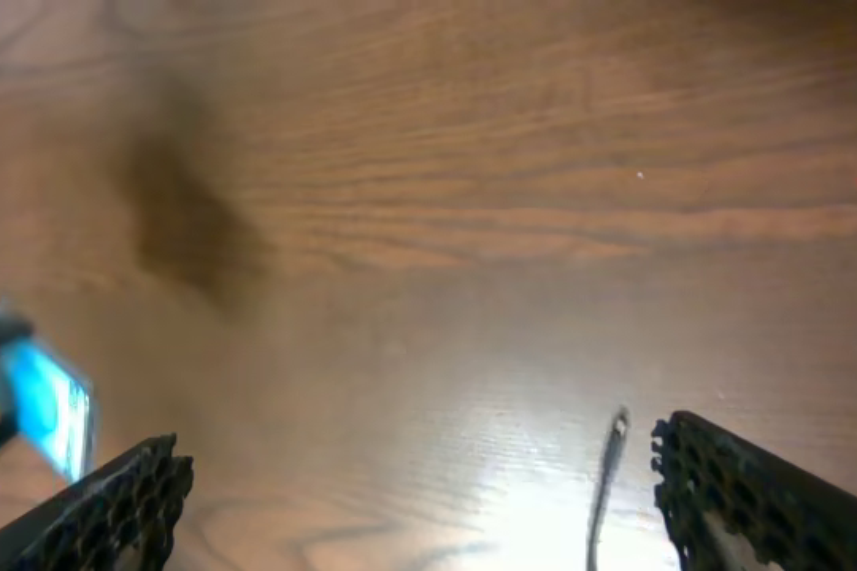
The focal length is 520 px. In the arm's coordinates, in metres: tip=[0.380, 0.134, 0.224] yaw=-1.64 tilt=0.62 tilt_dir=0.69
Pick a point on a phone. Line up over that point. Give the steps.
Phone: at (21, 378)
Going straight down, the gripper lands at: (577, 345)
Offset right in the picture ≈ -0.306 m
Offset up in the picture ≈ -0.024 m
Picture right, in the arm's axes = (cos(yaw), sin(yaw)) = (cos(-1.64), sin(-1.64)) = (-0.069, -0.998)
Picture up, in the arm's axes = (-sin(yaw), cos(yaw)) = (0.998, -0.069)
Move = offset right · picture right + offset up · picture up = -0.306 · (-0.069, -0.998) + (-0.024) · (0.998, -0.069) = (-0.003, 0.307) m
New position = tip + move = (0.380, 0.134) + (-0.003, 0.307) = (0.377, 0.441) m
Distance to move = √((-0.003)² + 0.307²) = 0.307 m
Already lined up (within 0.02 m)? 0.307 ≥ 0.02, so no
